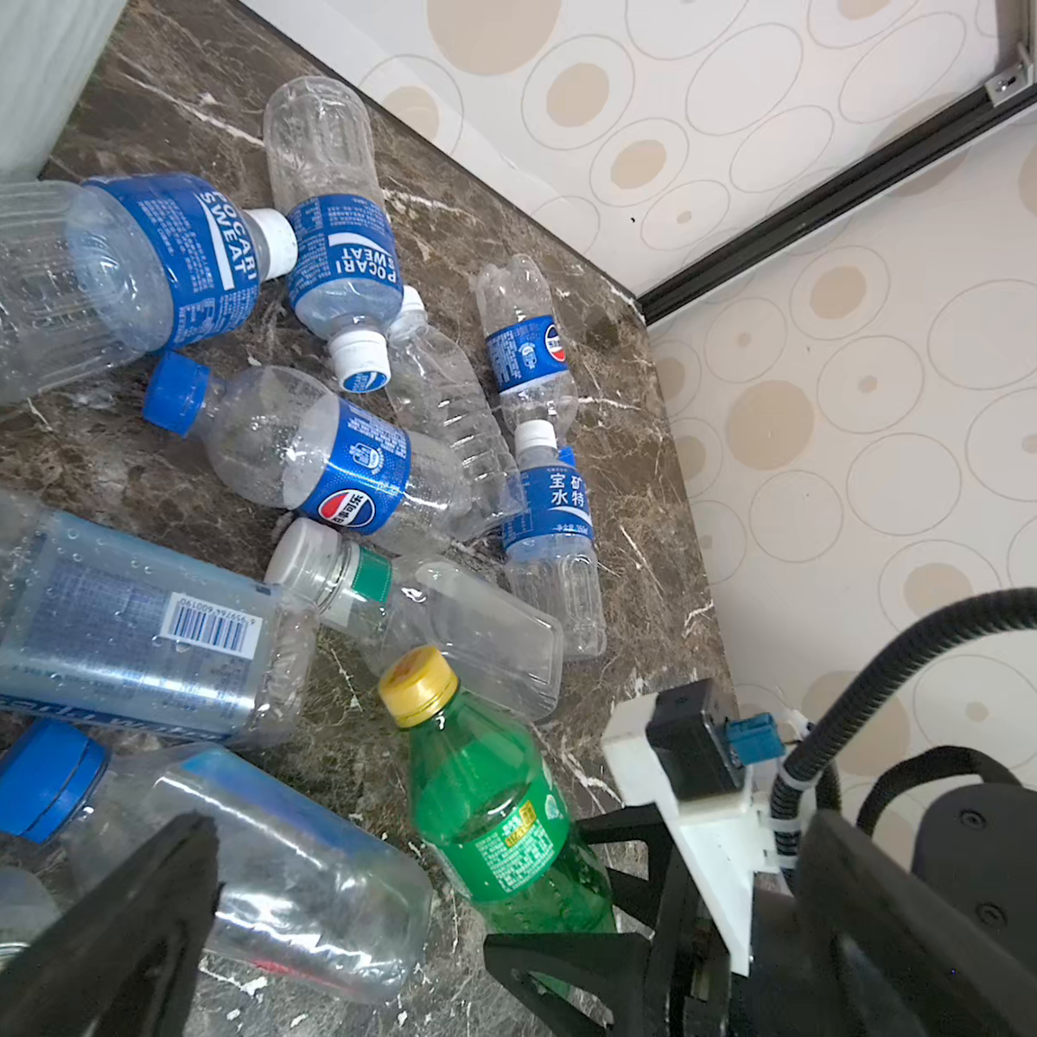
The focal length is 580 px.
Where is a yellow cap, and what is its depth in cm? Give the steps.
Location: (421, 682)
Edges: (386, 707), (448, 665)
Apparent size = sqrt((448 - 386)^2 + (707 - 665)^2) = 75 px
Physical size: about 3.0 cm
Depth = focal length * physical size / apparent size = 580 * 3.0 / 75 = 23.2 cm
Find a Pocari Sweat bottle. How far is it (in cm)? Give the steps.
Location: (317, 131)
Edges: (297, 242), (390, 223)
Apparent size = sqrt((390 - 297)^2 + (242 - 223)^2) = 95 px
Physical size: about 5.1 cm
Depth = focal length * physical size / apparent size = 580 * 5.1 / 95 = 31.1 cm
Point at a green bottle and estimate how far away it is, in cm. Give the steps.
Location: (490, 815)
Edges: (424, 838), (548, 772)
Apparent size = sqrt((548 - 424)^2 + (838 - 772)^2) = 140 px
Physical size: about 5.8 cm
Depth = focal length * physical size / apparent size = 580 * 5.8 / 140 = 24.0 cm
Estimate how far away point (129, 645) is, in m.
0.18
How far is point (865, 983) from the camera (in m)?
0.08
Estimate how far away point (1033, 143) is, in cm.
56.9
